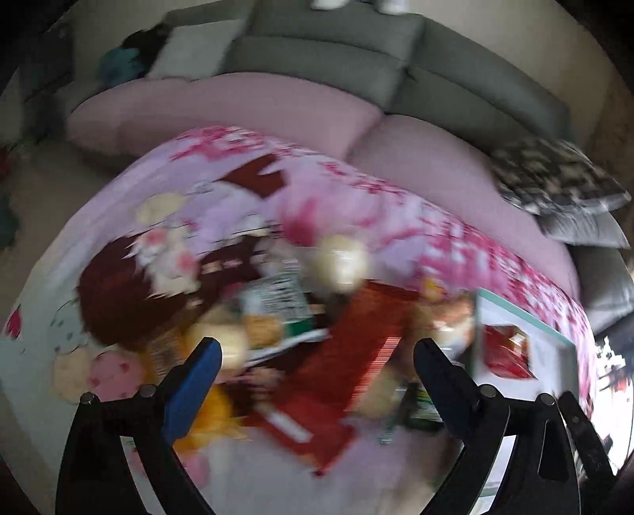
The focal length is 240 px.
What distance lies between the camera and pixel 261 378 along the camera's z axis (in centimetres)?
18.4

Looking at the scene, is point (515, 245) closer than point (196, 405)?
No

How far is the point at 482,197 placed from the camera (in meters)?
0.416

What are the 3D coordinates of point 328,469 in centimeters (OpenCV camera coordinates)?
(0.9, 14.3, 13.4)

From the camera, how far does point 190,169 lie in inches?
11.61

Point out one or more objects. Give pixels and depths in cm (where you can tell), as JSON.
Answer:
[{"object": "long red packet", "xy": [349, 376], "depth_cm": 16.7}, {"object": "tray", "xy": [527, 321]}, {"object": "red snack packet", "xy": [507, 353], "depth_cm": 17.2}]

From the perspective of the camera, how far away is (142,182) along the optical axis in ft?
0.871

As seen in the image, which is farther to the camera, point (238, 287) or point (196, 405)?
point (238, 287)

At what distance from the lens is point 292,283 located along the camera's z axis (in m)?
0.208

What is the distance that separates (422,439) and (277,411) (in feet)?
0.449

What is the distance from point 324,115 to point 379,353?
1.900 feet

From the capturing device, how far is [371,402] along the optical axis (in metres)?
0.170

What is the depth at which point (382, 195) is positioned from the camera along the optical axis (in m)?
0.342

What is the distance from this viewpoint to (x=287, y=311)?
0.635 feet

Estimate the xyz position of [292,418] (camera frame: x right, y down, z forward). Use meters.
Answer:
(-0.016, 0.103, 0.149)

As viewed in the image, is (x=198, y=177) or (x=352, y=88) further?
(x=352, y=88)

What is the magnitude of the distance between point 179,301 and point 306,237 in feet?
0.496

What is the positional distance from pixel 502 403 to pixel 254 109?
653 millimetres
